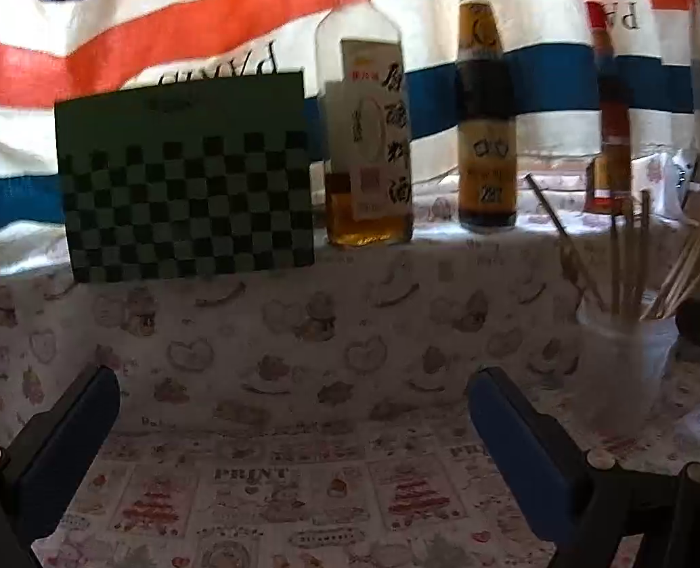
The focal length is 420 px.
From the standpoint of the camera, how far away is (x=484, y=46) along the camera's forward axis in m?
0.319

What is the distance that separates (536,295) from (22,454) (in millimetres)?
373

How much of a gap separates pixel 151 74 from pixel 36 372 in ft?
0.940

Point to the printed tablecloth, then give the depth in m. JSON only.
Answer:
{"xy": [280, 527], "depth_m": 0.225}

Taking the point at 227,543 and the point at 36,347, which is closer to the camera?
the point at 227,543

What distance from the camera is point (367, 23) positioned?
0.280m

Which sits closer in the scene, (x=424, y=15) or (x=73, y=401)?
(x=73, y=401)

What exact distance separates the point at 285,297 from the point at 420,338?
11.5 centimetres

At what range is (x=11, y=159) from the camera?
0.250 meters

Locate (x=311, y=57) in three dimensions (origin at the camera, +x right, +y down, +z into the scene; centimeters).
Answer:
(-2.8, -19.5, 32.0)

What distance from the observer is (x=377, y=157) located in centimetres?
30.3

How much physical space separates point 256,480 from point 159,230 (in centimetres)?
18.7

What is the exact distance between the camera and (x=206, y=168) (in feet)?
0.798

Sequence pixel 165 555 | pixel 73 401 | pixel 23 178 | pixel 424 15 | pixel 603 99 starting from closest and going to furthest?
pixel 73 401 < pixel 165 555 < pixel 23 178 < pixel 424 15 < pixel 603 99

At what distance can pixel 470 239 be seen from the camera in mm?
337

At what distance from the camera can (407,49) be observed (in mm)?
329

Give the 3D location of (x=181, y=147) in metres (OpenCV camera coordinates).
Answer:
(-0.104, -0.086, 0.235)

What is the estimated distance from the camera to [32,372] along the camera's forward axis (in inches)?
10.57
